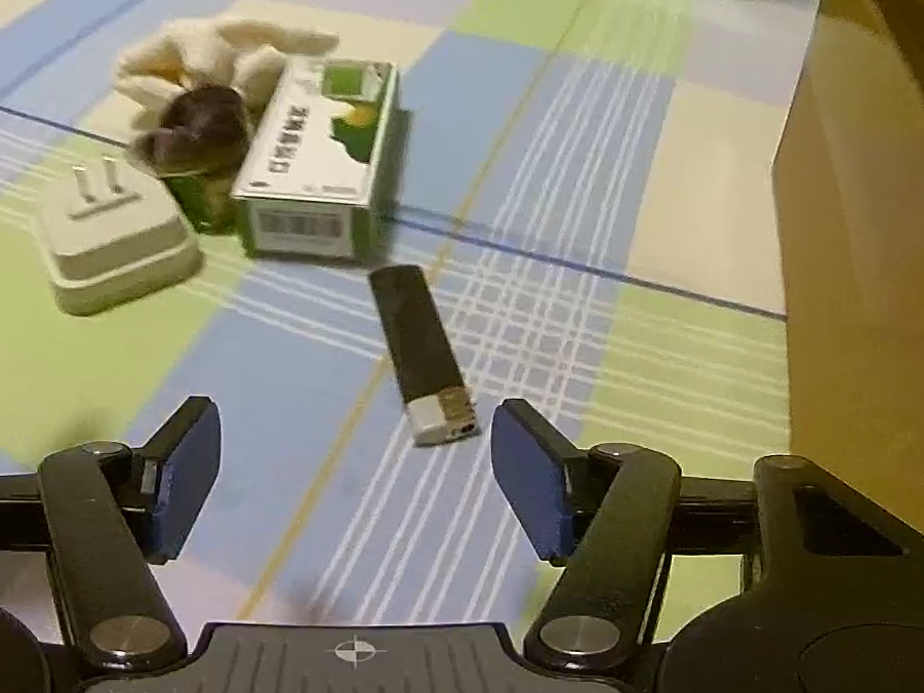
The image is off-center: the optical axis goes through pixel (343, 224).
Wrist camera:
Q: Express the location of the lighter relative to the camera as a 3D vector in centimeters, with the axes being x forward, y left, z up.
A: 27.0, -2.5, -4.3
